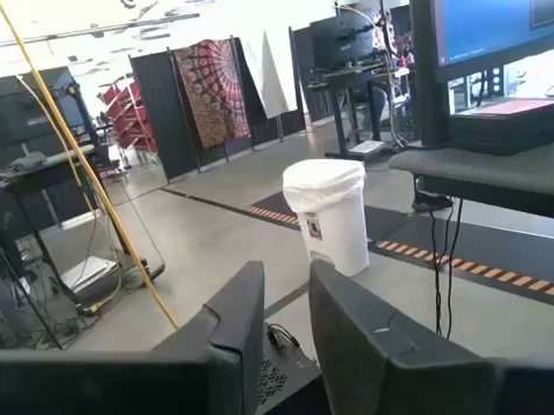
Could you tell me how far apart point (201, 60) and point (536, 19) really are in feet? Return JSON.
Answer: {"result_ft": 16.2}
Point (201, 60) — depth in feet? Return JSON.
Answer: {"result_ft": 16.4}
Is point (229, 107) more distant from the camera than 38 ft? Return JSON.
Answer: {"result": false}
How far apart are point (181, 50) and point (223, 218) in real space, point to point in feet? Return JSON.
Answer: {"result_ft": 9.0}
how much farther is point (223, 218) compared to point (479, 176)
Report lengths in feet. Return JSON.
Answer: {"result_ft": 9.4}
Depth comparison between point (536, 19) and point (181, 50): which is farther? Return JSON.
Answer: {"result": "point (181, 50)"}
Could you tell me how far apart point (479, 176) and point (40, 100) really are in feet? Return JSON.
Answer: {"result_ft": 7.6}
